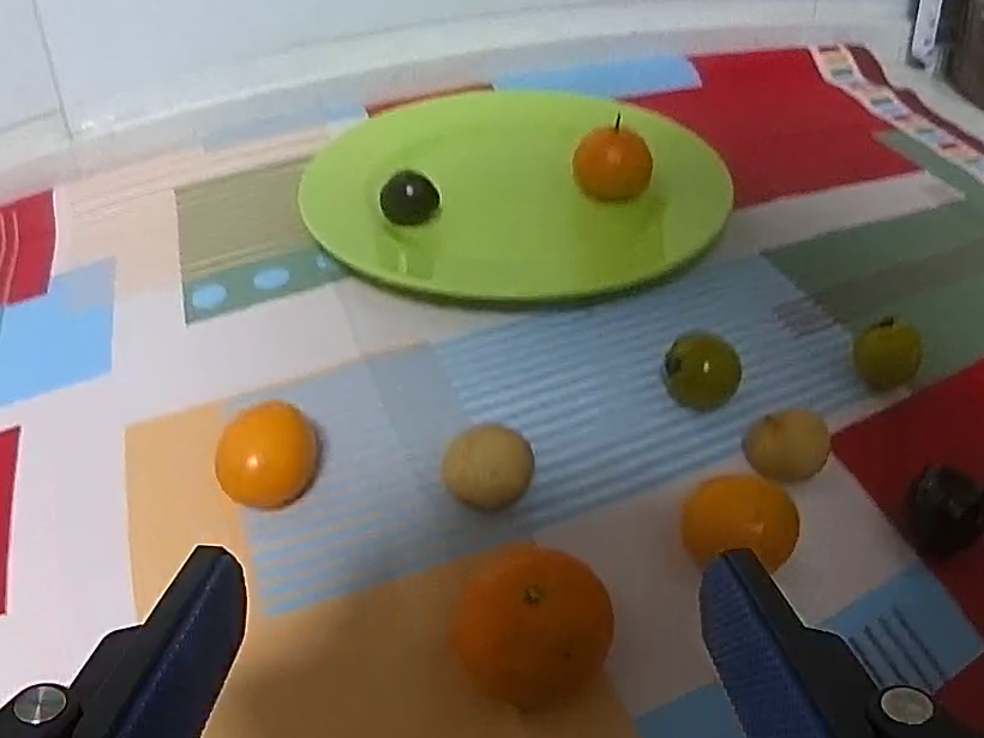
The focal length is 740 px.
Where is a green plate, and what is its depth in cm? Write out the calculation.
Location: (511, 235)
Edges: (299, 197), (732, 197)
Apparent size = 732 − 299 = 433 px
True size ≈ 21.5 cm
Distance from the camera = focal length × true size / apparent size = 740 × 21.5 / 433 = 36.7 cm
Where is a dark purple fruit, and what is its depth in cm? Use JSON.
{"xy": [945, 501], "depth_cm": 19.5}
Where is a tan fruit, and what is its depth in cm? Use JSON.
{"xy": [784, 447], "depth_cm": 22.1}
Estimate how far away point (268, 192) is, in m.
0.397
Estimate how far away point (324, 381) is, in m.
0.282
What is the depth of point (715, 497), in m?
0.202
